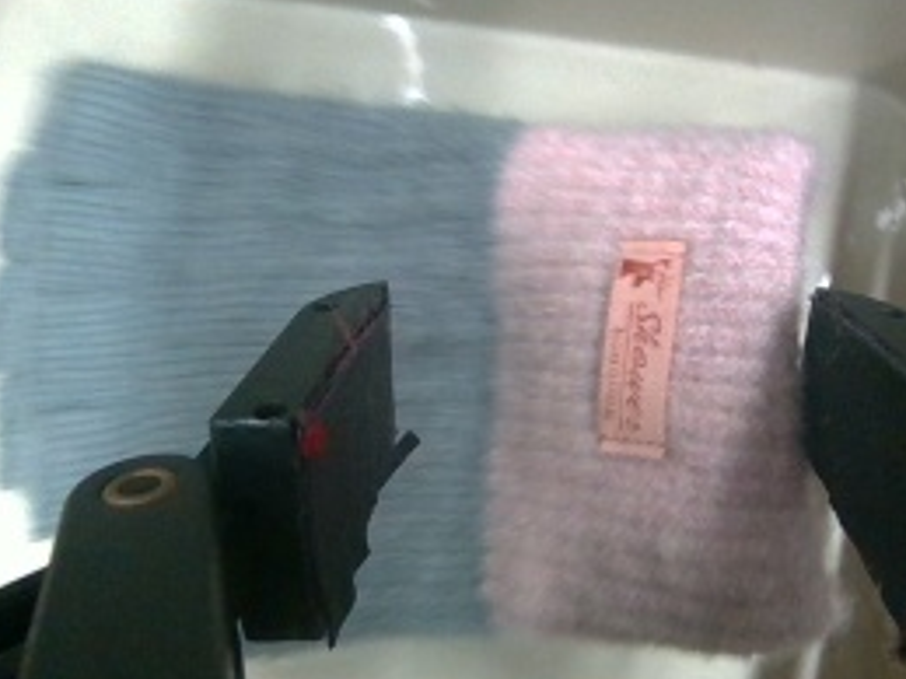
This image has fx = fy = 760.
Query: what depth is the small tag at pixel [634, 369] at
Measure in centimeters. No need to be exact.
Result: Approximately 10 cm
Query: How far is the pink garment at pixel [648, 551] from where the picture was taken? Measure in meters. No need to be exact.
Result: Approximately 0.10 m
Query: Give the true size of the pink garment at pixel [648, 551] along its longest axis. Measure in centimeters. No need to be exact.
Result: Approximately 8 cm
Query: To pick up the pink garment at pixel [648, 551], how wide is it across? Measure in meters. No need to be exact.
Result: Approximately 0.04 m
